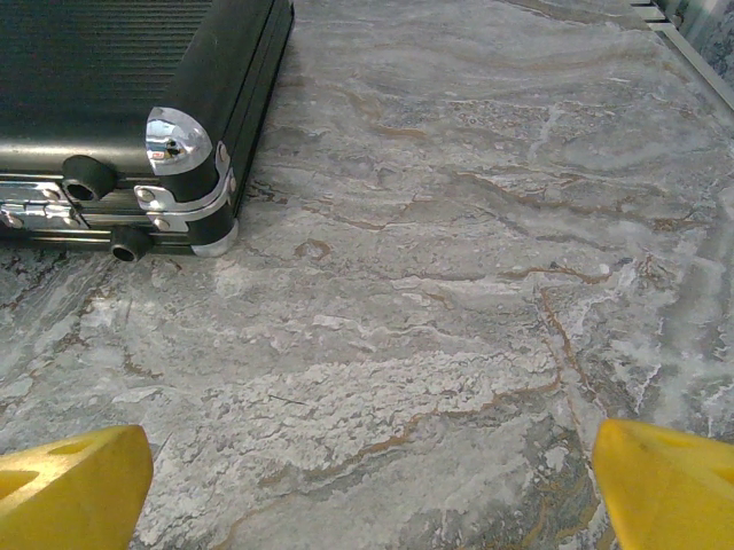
measured depth of the point at (x=625, y=519) = 84 millimetres
camera range to the point at (x=398, y=198) = 213 millimetres
distance between the point at (x=180, y=299) and the point at (x=540, y=477) = 145 millimetres
est. distance the point at (x=625, y=519) to the point at (x=111, y=144) = 166 millimetres
spatial distance the point at (x=398, y=198) to the point at (x=505, y=272) = 61 millimetres
estimated depth of the point at (x=505, y=272) = 188 millimetres
